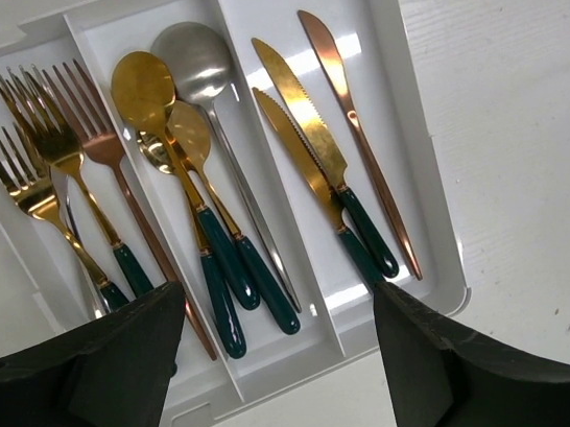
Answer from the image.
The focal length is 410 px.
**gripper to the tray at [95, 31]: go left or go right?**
left

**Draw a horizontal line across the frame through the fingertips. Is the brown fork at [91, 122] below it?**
no

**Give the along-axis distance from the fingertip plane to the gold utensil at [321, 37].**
about 195 millimeters

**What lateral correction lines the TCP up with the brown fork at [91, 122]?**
left 115 millimeters

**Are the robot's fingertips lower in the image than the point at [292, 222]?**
yes

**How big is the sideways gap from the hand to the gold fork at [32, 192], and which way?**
left 150 millimeters

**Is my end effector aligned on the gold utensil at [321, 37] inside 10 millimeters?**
no

